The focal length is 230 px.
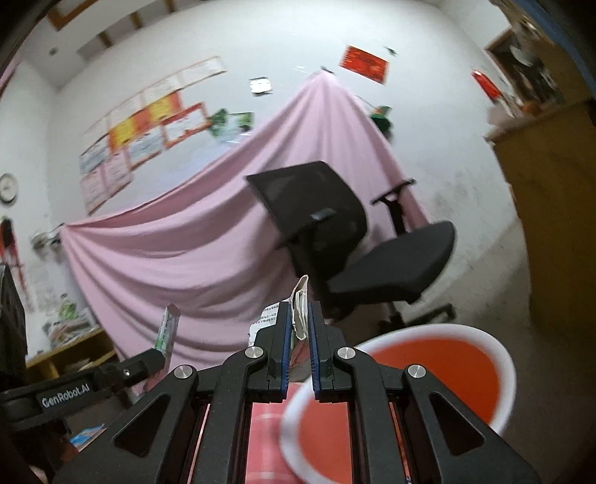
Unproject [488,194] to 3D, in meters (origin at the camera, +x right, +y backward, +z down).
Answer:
(1.472, -1.249, -0.408)

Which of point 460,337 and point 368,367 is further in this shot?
point 460,337

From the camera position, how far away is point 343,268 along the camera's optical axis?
0.967m

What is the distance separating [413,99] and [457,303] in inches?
53.16

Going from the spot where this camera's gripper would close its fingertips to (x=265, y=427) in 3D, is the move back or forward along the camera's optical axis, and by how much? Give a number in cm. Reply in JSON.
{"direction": "forward", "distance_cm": 8.4}

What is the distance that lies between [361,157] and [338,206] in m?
0.361

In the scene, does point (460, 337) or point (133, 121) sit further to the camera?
point (133, 121)

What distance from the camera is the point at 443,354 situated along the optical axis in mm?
254

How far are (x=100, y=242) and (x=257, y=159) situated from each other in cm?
95.4

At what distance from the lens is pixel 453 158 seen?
3.965 feet

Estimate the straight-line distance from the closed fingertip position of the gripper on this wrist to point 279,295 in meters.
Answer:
0.898

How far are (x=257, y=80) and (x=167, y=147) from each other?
2.128 ft

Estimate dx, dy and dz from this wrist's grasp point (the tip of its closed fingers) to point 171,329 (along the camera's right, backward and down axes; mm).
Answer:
(-102, -29, 30)

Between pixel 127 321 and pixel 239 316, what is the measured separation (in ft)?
1.968

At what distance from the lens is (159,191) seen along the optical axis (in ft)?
3.302

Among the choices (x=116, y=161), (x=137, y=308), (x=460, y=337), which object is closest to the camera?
(x=460, y=337)

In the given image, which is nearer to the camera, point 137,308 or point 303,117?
point 137,308

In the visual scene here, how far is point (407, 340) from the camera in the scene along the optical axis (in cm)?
30.4

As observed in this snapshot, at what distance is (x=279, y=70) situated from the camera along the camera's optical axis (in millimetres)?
1093

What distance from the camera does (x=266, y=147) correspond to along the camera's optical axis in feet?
3.434

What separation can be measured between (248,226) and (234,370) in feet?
3.199

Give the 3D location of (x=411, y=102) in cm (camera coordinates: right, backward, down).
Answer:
(78.8, -118.4, -99.6)

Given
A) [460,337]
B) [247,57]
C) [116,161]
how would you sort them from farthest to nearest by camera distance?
[247,57] > [116,161] > [460,337]

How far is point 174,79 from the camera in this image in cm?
101.9

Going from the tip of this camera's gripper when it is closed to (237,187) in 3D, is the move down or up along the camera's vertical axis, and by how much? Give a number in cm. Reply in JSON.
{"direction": "up", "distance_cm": 31.8}

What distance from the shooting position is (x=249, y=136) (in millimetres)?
1027

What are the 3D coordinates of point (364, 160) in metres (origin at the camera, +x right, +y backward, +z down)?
(0.353, -1.071, -0.447)
